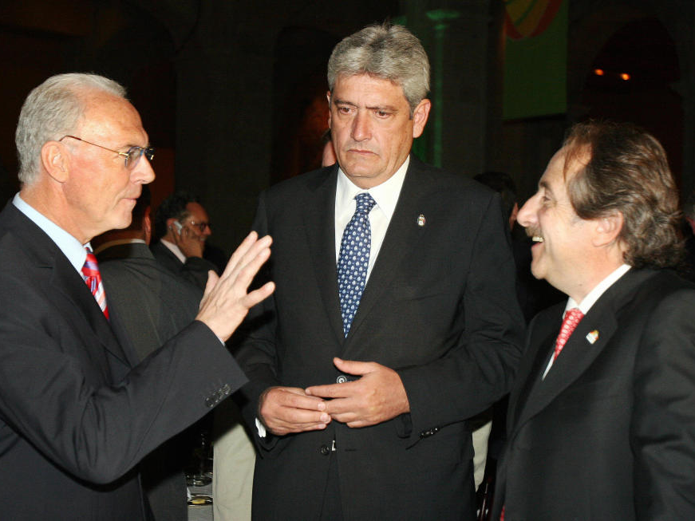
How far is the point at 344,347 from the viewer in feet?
7.10

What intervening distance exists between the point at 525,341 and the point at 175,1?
30.7 feet

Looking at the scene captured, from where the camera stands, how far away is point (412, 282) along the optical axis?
2207 mm

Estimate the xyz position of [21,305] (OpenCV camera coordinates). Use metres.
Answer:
(-0.66, 0.09, 1.50)

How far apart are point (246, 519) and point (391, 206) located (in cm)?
130

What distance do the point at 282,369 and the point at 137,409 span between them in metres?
0.82

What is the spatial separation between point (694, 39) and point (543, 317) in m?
8.22

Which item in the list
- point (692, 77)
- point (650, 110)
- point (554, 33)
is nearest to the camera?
point (554, 33)

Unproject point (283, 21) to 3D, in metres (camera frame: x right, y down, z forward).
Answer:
(-0.92, -3.44, 10.62)

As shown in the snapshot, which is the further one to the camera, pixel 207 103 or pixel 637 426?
pixel 207 103

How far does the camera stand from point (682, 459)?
1454mm

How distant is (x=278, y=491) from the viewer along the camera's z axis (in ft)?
7.14

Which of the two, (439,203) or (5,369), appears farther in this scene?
(439,203)

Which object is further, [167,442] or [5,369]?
[167,442]

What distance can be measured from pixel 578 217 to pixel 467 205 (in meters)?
0.52

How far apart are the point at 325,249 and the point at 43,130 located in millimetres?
885

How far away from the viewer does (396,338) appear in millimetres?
2167

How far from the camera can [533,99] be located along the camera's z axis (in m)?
6.23

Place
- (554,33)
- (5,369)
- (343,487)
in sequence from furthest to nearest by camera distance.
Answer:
(554,33) → (343,487) → (5,369)

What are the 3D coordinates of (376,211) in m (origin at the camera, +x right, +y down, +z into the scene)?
(0.09, -0.15, 2.35)

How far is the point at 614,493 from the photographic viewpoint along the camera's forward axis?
159 cm

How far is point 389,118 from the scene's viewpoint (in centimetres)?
228

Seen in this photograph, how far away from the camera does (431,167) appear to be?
2.47 m
